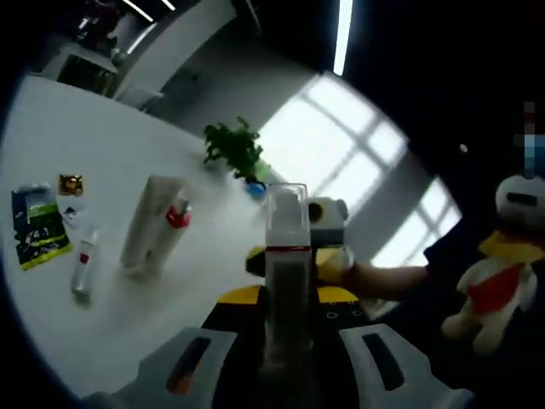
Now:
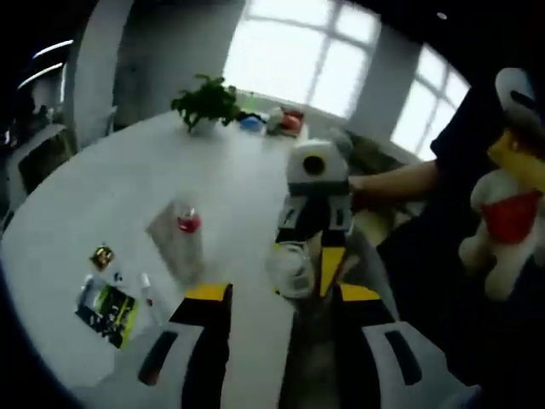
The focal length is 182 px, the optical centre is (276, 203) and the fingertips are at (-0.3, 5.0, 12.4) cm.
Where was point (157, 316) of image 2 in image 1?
[81, 276]
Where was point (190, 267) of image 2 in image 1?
[145, 264]
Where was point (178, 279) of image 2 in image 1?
[126, 265]
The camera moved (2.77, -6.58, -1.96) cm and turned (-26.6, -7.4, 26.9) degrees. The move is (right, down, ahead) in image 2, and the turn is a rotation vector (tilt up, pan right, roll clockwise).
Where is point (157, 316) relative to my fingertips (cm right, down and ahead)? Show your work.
Same point in image 1: (81, 276)
Lens distortion: too large to triangulate
Depth by eye ≈ 21.4 cm
Right of the camera ≈ -20.5 cm
Down from the camera ≈ 19.3 cm
Offset = (right, down, depth) − fingertips = (-20.5, 19.3, 21.4) − (-0.3, 5.0, 12.4) = (-20.2, 14.3, 9.0) cm
Between the fingers? no
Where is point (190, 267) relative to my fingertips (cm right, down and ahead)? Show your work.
Same point in image 1: (145, 264)
Lens distortion: too large to triangulate
Depth by eye ≈ 31.2 cm
Right of the camera ≈ -17.0 cm
Down from the camera ≈ 12.6 cm
Offset = (right, down, depth) − fingertips = (-17.0, 12.6, 31.2) − (-0.3, 5.0, 12.4) = (-16.7, 7.6, 18.8) cm
Between the fingers? no
